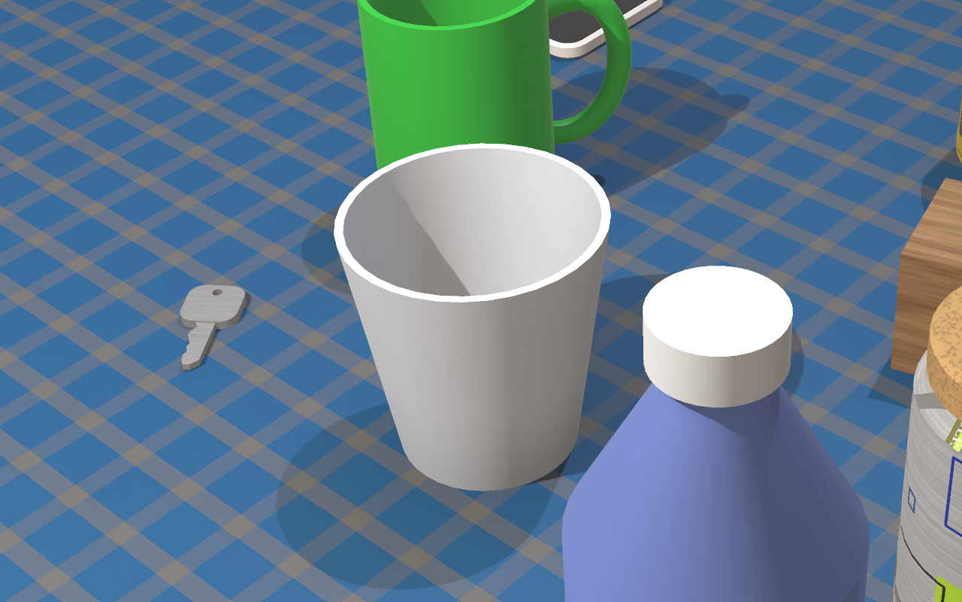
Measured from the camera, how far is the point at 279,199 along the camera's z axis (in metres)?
0.775

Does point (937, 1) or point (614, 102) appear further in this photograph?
point (937, 1)

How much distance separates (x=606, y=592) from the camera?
15.30 inches

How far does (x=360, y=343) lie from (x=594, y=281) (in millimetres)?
137

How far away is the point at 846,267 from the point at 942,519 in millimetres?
228

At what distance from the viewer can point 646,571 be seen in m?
0.382

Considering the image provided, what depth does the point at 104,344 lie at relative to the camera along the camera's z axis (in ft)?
2.306

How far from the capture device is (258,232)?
0.756 metres

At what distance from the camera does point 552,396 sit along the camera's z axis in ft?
1.973

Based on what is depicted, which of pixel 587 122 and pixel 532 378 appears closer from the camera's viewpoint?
pixel 532 378

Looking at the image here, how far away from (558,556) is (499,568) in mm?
20

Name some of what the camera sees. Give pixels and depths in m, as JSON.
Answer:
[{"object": "key", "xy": [209, 317], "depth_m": 0.706}]

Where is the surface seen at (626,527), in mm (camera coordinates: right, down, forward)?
(31, 48, 385)

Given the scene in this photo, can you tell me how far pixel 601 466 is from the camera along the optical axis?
1.306 ft

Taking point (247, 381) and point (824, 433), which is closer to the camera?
point (824, 433)

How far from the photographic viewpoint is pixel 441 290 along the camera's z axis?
2.131 feet

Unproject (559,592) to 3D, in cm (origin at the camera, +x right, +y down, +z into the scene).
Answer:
(2.5, 9.3, 58.4)

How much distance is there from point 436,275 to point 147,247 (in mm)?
162
